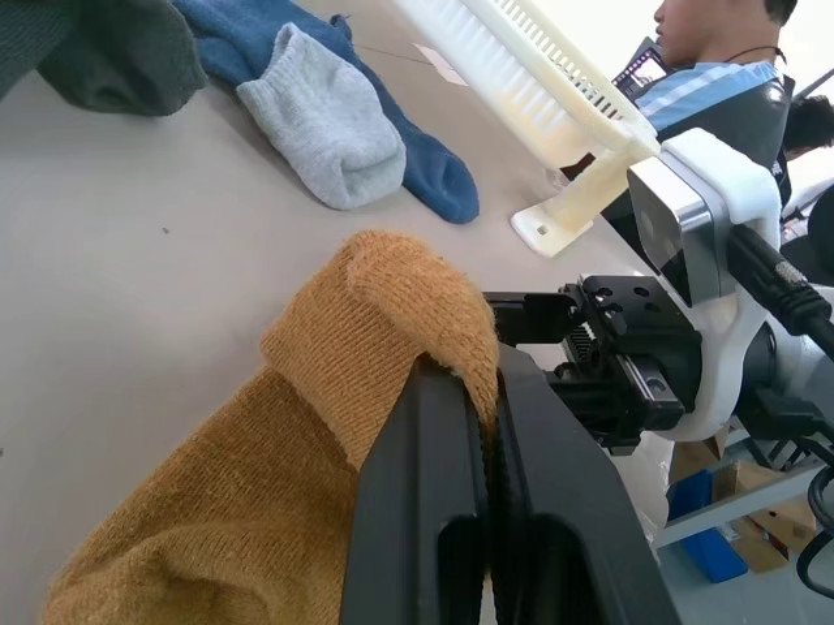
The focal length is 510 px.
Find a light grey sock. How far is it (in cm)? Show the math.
Location: (317, 110)
Edge pixels: (273, 56), (387, 193)
Size in pixels = sqrt((387 - 273)^2 + (193 - 56)^2) = 178 px
Real size: about 9.3 cm
Depth = focal length * real size / size in pixels = 510 * 9.3 / 178 = 26.6 cm
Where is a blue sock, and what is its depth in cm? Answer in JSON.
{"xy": [236, 31], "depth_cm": 26.4}
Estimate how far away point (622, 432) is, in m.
0.17
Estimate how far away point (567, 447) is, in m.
0.07
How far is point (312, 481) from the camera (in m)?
0.13
